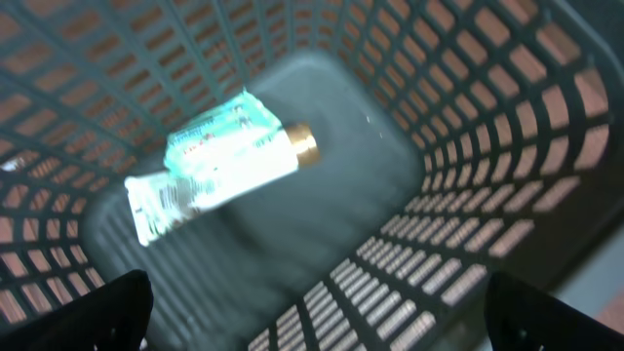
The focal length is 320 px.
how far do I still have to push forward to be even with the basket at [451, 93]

About 213 mm, forward only.

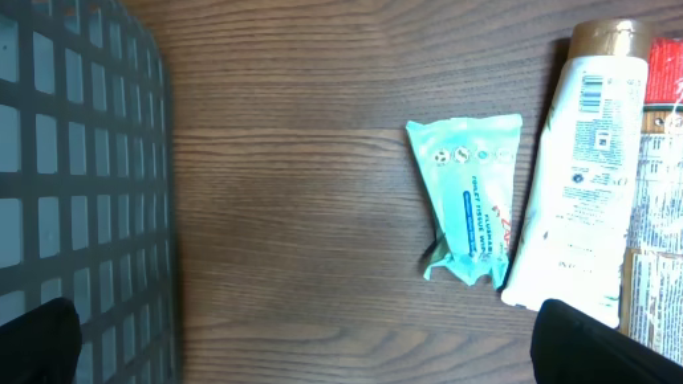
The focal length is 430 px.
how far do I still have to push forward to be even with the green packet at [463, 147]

About 220 mm, forward only.

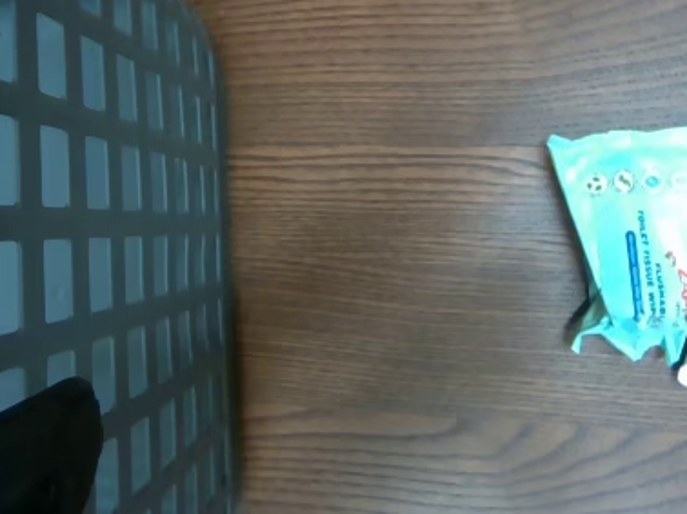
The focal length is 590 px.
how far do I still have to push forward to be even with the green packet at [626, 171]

About 220 mm, forward only.

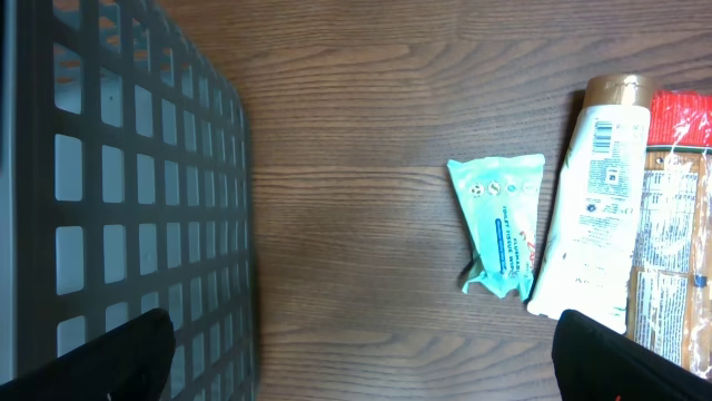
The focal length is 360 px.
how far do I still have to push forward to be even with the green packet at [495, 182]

About 220 mm, forward only.

